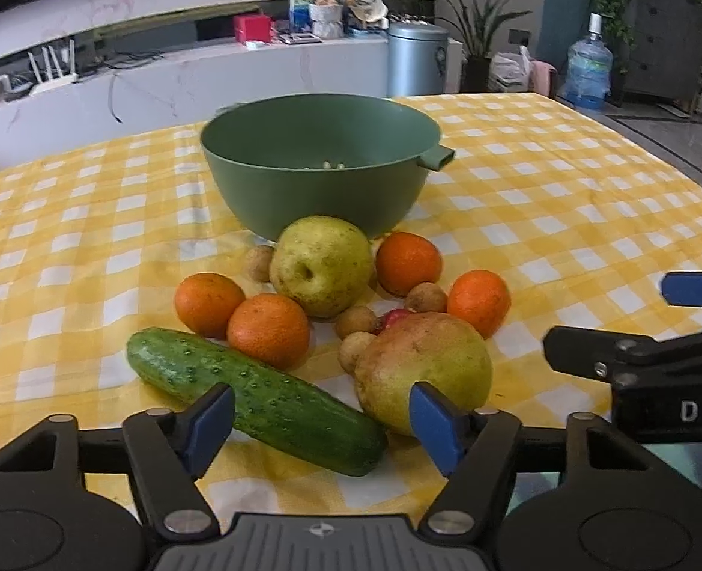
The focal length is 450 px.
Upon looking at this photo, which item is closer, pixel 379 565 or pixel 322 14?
pixel 379 565

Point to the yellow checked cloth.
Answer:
[528, 196]

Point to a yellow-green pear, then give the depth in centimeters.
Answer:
(322,268), 25.1 centimeters

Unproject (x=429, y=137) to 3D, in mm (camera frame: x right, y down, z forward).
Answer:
(67, -123, 358)

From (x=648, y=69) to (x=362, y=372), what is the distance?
10.715 feet

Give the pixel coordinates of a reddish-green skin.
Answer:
[424, 371]

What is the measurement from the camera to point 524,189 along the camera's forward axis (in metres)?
0.448

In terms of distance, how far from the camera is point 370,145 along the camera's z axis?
0.429 metres

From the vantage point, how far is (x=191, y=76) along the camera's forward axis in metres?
1.507

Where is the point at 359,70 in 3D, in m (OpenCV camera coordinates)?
(0.046, -0.908, 1.743)

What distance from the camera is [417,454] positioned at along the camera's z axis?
0.213 metres

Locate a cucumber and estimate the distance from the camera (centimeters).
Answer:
(253, 400), 19.8 centimeters

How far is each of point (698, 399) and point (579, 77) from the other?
270.4cm

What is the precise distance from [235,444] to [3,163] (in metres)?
1.828

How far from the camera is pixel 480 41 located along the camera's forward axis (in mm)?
1933

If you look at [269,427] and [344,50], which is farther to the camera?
[344,50]

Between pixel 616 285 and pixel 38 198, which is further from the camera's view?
pixel 38 198

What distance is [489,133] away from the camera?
0.568m

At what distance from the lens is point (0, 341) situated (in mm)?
254

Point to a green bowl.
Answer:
(319, 172)

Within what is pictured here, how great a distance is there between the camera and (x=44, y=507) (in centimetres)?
5.3

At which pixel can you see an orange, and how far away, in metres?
[408,263], 0.288 metres

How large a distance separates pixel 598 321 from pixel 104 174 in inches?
20.62
